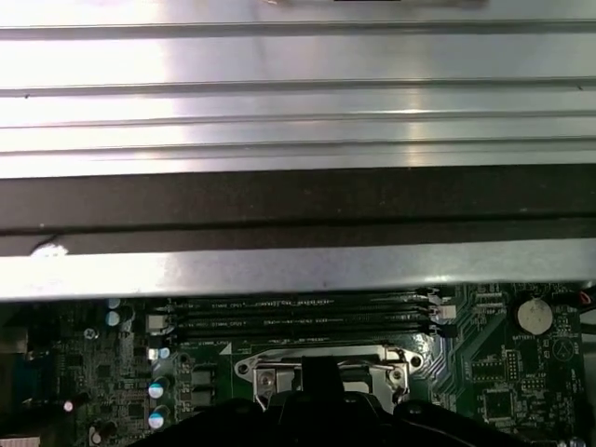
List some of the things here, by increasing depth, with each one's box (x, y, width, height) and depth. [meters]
silver aluminum rail: [0, 239, 596, 62], 0.056 m
green computer motherboard: [13, 284, 577, 163], 0.203 m
silver aluminum rail: [0, 0, 596, 178], 0.230 m

